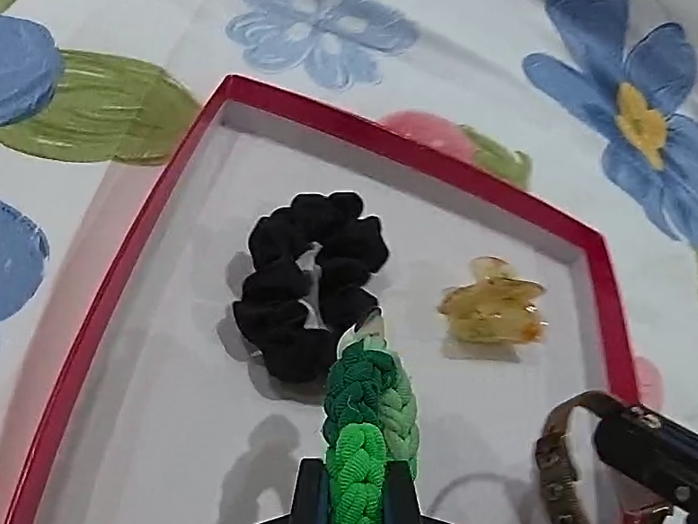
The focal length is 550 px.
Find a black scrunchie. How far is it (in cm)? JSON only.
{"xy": [269, 311], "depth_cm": 18.5}
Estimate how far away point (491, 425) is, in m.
0.219
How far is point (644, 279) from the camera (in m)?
0.321
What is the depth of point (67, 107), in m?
0.192
